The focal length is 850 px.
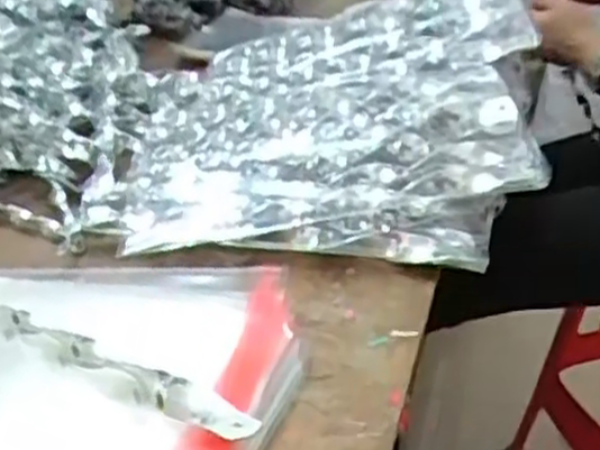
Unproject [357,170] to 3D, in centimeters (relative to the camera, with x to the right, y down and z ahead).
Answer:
(4.4, -4.1, 64.4)

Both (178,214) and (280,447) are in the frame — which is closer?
(280,447)

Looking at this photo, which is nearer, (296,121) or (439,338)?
(296,121)

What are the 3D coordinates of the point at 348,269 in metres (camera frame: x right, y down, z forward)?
(0.035, 0.033, 0.616)

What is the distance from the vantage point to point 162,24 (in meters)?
1.234

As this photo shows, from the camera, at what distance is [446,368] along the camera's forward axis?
59.91 inches

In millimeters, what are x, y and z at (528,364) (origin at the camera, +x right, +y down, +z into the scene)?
(414, 252, 1516)

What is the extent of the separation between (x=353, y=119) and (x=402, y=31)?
14.5 centimetres

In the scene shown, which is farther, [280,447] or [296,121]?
[296,121]

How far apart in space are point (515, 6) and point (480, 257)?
0.987 ft

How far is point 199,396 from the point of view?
0.440 meters

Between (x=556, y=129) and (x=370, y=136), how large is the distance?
233.9cm

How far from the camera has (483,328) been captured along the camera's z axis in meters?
1.435

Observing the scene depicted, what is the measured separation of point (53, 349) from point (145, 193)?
17.9 centimetres

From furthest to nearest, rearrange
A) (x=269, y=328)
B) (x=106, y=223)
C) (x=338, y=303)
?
1. (x=106, y=223)
2. (x=338, y=303)
3. (x=269, y=328)

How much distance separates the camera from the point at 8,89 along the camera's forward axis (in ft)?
2.409

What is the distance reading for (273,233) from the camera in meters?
0.617

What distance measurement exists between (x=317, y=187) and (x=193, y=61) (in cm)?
44.3

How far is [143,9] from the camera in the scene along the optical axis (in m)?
1.212

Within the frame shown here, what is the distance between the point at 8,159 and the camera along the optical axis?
77.8 cm

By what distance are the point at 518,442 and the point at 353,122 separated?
96.4 centimetres

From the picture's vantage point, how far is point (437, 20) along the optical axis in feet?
2.596

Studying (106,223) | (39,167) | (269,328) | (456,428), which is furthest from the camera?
(456,428)
